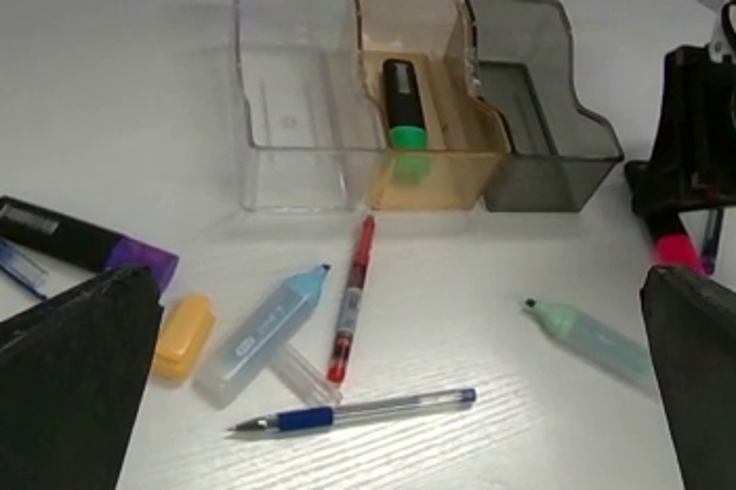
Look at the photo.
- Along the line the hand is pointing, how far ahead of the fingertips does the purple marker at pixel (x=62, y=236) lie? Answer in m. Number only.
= 0.181
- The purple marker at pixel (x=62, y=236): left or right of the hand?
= left
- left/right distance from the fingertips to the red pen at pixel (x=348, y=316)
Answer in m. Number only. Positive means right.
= -0.041
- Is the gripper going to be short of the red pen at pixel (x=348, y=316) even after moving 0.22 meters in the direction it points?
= No
